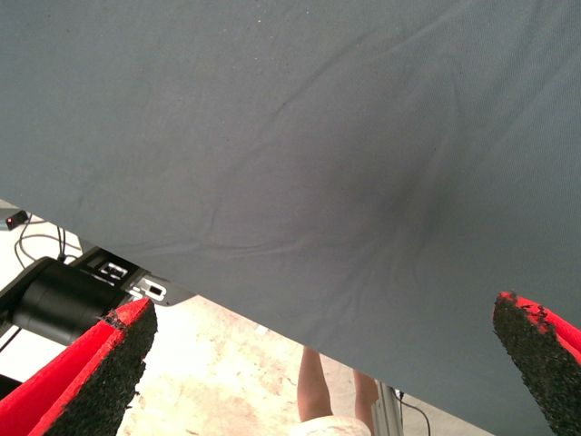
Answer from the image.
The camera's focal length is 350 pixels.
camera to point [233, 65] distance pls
26.8cm.
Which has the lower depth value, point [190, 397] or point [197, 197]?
Point [197, 197].
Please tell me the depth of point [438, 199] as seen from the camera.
30.5cm.
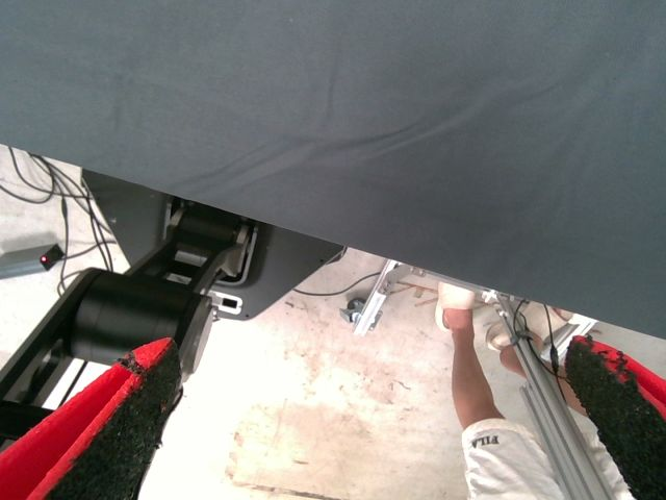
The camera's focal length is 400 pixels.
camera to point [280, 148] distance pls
24.7cm.
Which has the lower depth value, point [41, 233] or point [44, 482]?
Point [44, 482].
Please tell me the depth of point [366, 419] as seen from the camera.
182.7cm.
